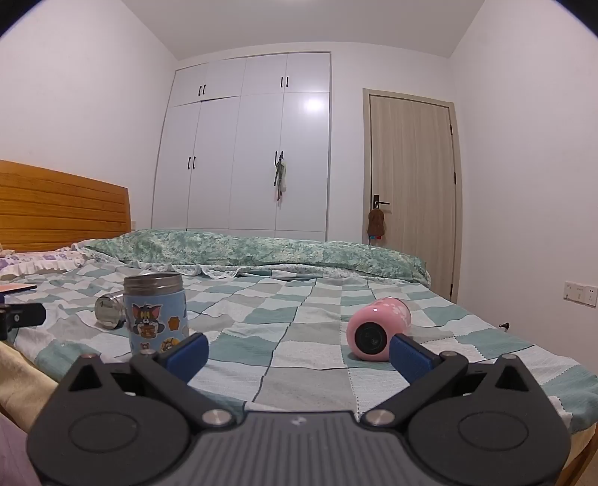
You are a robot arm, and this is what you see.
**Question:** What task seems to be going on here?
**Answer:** A gripper seems to be getting ready to handle the items lying on the bed.

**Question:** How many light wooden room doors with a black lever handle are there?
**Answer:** Just one

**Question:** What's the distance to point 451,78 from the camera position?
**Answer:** ~6.7 feet

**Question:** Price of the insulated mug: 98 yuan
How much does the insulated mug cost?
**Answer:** The insulated mug costs 98 yuan.

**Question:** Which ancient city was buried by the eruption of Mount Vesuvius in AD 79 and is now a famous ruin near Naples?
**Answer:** Pompeii

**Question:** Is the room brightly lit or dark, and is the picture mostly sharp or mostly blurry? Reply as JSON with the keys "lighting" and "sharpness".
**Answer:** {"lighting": "bright", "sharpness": "mostly sharp"}

